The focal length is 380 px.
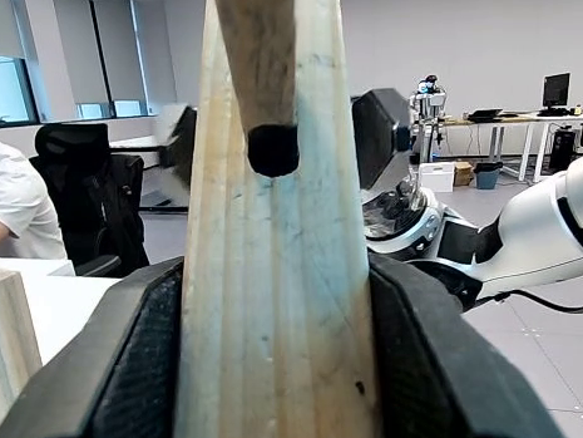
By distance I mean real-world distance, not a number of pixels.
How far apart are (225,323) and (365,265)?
3.1 centimetres

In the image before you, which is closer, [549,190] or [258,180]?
[258,180]

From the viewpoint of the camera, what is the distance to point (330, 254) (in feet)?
0.252

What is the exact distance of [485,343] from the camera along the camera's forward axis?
0.060m

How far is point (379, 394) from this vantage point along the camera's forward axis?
70 mm

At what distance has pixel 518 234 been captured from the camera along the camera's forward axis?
310 mm

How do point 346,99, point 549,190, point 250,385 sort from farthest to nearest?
point 549,190 → point 346,99 → point 250,385

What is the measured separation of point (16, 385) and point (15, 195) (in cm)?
86.4

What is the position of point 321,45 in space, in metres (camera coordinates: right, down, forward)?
(0.007, -0.043, 0.099)

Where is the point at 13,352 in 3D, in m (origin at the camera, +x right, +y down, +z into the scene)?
(-0.152, 0.073, 0.194)

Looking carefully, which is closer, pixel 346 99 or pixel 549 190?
pixel 346 99

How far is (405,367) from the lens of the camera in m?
0.063

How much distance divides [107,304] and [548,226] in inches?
12.54

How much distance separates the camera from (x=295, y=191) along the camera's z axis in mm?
80

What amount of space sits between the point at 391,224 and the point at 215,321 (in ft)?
0.880

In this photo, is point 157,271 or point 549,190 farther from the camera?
point 549,190

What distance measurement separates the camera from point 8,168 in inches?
35.11

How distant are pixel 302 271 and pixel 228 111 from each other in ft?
0.146

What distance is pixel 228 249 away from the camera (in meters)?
0.076

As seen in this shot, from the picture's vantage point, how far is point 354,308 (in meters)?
0.074

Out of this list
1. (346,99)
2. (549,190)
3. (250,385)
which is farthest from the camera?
(549,190)

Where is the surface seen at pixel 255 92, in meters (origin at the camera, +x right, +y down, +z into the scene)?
(-0.007, -0.023, 0.069)
